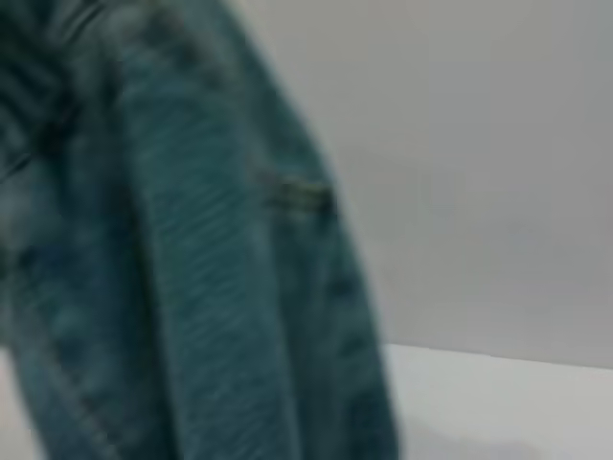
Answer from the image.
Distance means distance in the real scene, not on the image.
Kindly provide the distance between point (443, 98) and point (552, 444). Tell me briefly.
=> Roughly 0.204 metres in a straight line.
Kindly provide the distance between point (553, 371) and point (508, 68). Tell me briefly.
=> Roughly 0.194 metres in a straight line.
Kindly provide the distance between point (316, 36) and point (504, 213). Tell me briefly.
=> Roughly 0.164 metres in a straight line.
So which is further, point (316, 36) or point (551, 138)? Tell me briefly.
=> Point (316, 36), I'd say.
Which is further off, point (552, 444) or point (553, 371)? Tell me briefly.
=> I'd go with point (553, 371).
